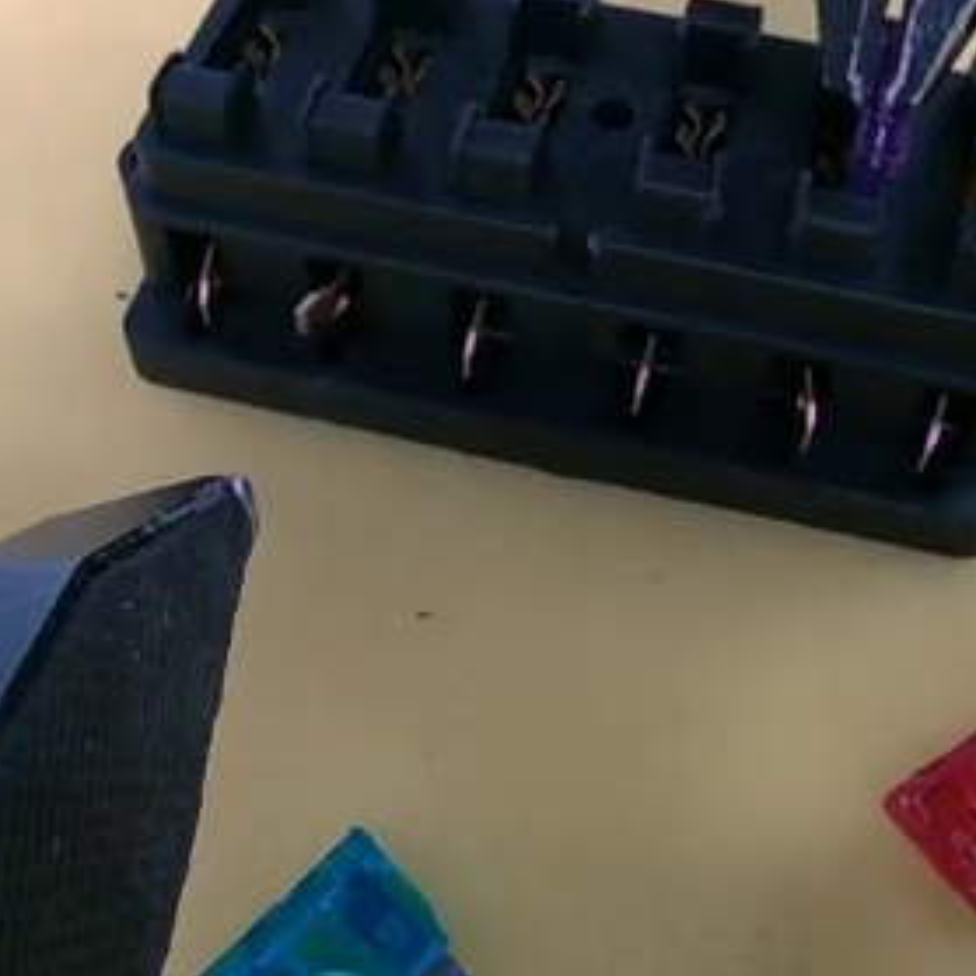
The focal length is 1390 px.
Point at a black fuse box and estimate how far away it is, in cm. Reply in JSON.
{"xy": [543, 225], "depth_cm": 13.7}
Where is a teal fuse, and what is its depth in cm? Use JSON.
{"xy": [351, 942], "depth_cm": 11.9}
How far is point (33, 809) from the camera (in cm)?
6.7
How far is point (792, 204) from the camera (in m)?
0.14
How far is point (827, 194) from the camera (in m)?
0.13
